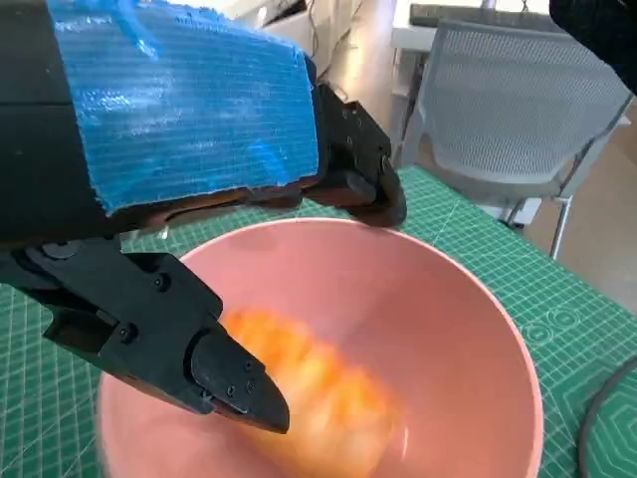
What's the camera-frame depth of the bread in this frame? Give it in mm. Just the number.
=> 206
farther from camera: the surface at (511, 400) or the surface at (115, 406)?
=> surface at (511, 400)
